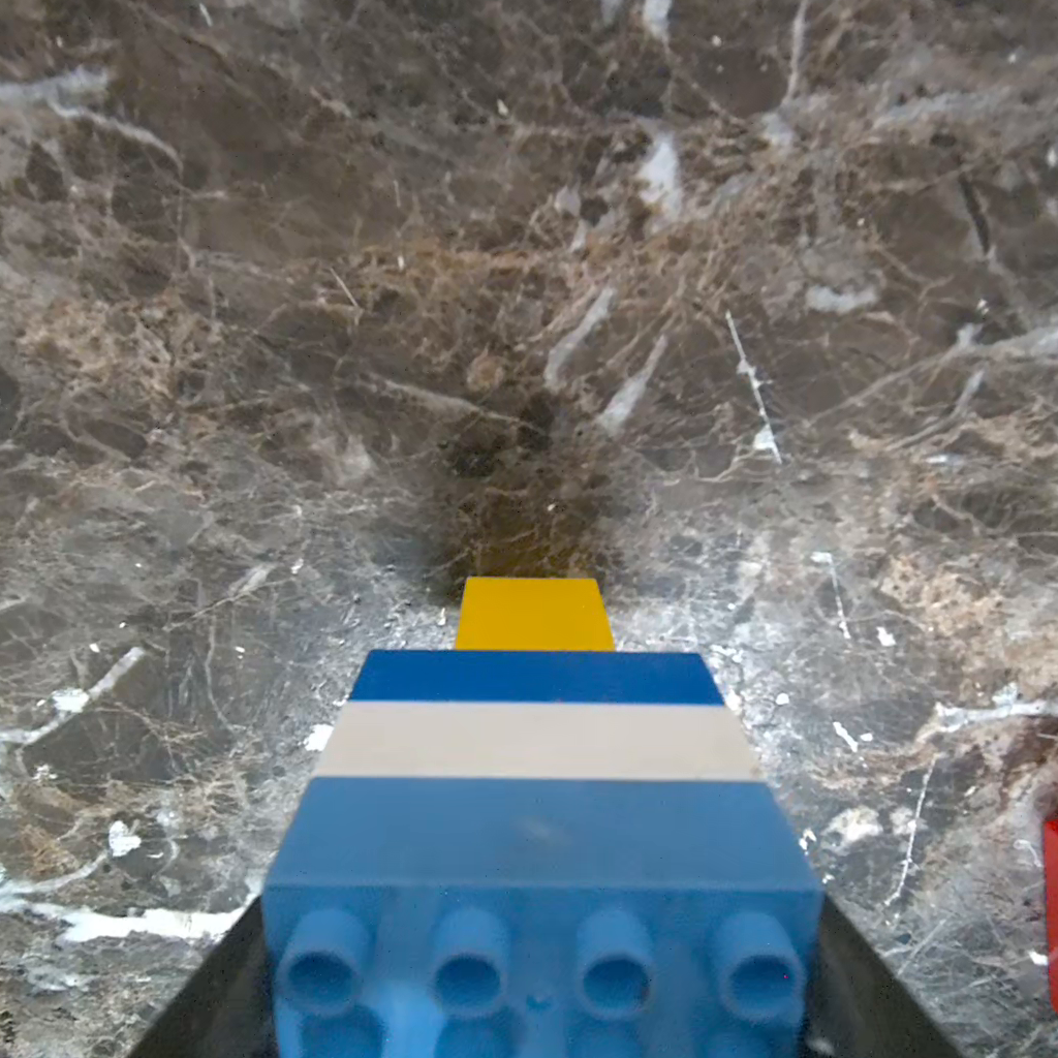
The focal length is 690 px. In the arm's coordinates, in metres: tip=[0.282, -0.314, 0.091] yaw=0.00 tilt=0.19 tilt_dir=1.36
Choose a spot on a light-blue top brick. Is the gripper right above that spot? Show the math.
Light-blue top brick: at (538, 888)
Going straight down, the gripper lands at: (534, 934)
Offset right in the image: about 0.000 m
Offset up in the image: about 0.019 m
Image right, in the arm's axes = (cos(yaw), sin(yaw)) = (cos(0.00), sin(0.00)) = (1.000, 0.000)
Image up, in the arm's axes = (-sin(yaw), cos(yaw)) = (0.000, 1.000)
Move = offset right * image right + offset up * image up = 0.000 * (1.000, 0.000) + 0.019 * (0.000, 1.000) = (0.000, 0.019) m
New position = tip + move = (0.282, -0.314) + (0.000, 0.019) = (0.282, -0.295) m
Length of the move = sqrt(0.000^2 + 0.019^2) = 0.019 m
Lined up (within 0.02 m)? 0.019 < 0.02, so yes
